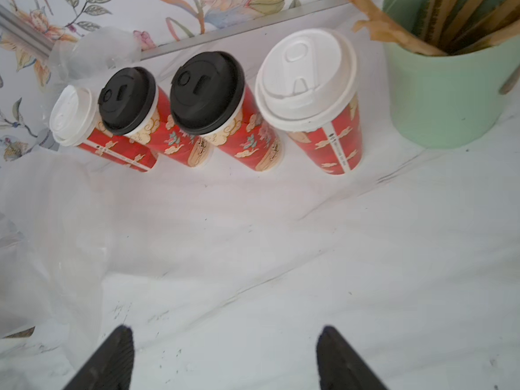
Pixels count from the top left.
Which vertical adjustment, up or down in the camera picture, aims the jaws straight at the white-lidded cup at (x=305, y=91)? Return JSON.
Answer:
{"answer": "up"}
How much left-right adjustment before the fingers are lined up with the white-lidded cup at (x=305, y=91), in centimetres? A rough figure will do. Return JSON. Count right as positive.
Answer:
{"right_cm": 6}
